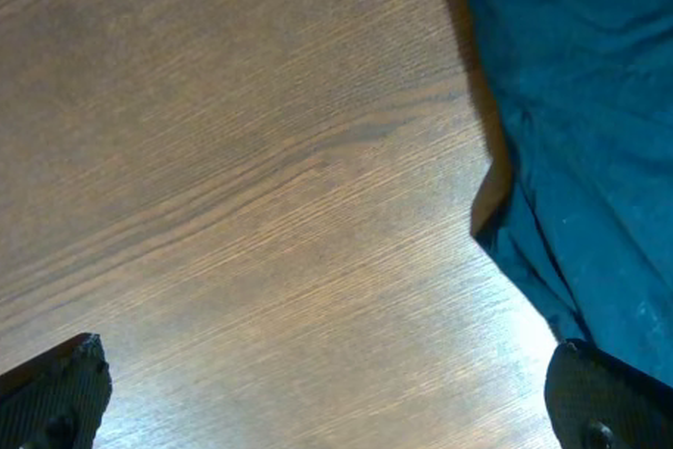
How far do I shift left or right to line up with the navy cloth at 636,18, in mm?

171 mm right

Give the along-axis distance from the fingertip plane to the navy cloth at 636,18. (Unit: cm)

20.8 cm

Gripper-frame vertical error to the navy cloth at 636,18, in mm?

47 mm up

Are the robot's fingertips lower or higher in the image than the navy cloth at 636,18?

lower

